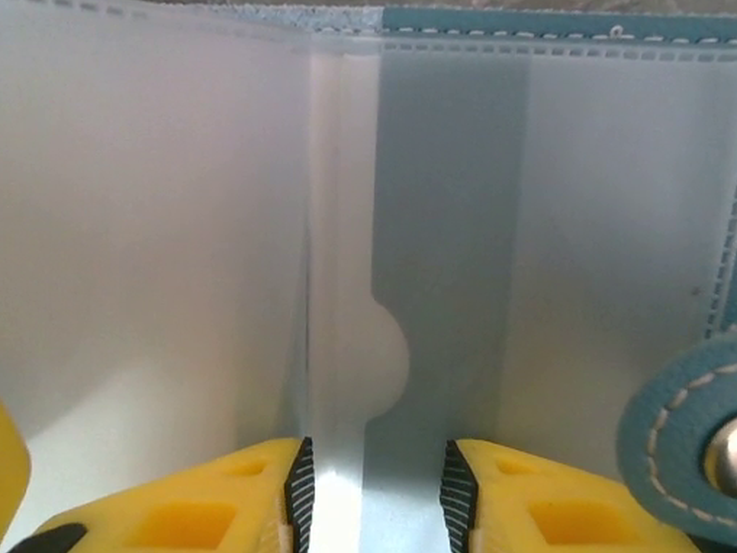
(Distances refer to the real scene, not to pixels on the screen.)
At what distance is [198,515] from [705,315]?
0.234ft

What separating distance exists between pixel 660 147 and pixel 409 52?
3.4cm

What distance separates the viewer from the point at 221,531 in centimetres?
7.1

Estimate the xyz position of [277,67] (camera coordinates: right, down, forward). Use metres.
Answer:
(-0.012, -0.028, 0.075)

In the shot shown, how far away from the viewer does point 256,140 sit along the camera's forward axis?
0.078 metres

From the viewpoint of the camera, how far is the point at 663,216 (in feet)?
0.238

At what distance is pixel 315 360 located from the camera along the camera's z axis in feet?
0.302

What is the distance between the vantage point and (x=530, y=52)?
0.231ft

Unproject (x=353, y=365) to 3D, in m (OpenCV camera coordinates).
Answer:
(-0.002, 0.014, 0.091)

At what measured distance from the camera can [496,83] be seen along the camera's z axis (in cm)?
7.2

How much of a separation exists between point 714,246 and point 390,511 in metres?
0.067

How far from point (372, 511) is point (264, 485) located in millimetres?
34

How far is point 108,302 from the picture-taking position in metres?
0.087

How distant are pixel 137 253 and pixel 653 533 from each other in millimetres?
75

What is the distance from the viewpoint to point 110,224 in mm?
83

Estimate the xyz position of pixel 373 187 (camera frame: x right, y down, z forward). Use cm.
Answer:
(0.1, -1.2, 7.9)

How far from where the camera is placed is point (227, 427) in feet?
0.303

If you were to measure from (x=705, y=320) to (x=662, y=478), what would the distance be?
0.087 feet
